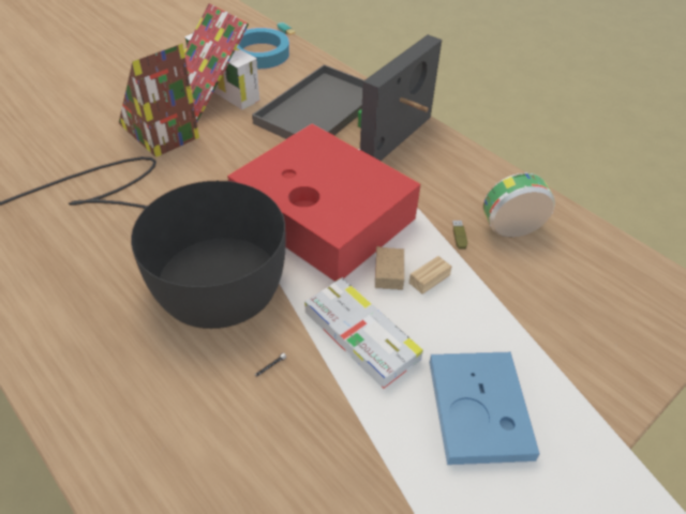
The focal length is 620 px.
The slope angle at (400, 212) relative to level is 90 deg.
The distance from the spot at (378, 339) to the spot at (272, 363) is 11.7 centimetres.
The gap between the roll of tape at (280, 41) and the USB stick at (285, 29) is 3.1 centimetres.
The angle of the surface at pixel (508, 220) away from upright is 0 deg.
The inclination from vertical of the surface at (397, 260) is 90 deg.
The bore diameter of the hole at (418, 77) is 4.9 centimetres.
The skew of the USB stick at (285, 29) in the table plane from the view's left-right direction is 51 deg.
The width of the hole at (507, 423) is 1.5 centimetres.
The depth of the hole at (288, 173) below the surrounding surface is 0.6 centimetres.
